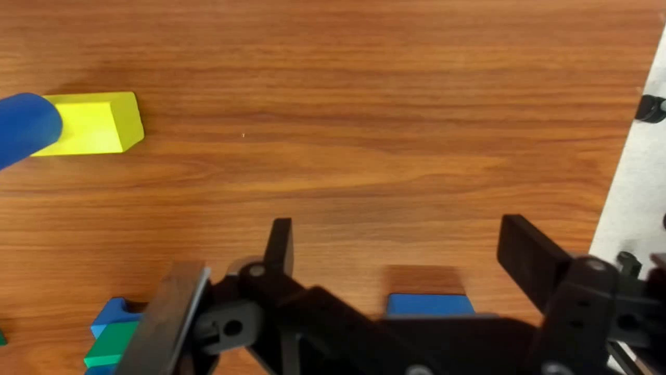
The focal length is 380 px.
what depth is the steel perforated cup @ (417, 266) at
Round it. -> I can't spot any steel perforated cup.
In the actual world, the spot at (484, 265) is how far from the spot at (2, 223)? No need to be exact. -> About 352 millimeters, straight-line.
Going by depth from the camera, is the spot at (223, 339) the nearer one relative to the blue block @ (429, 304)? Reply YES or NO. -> YES
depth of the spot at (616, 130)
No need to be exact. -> That's 237 millimeters.
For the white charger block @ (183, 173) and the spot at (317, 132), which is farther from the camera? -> I can't see the white charger block here.
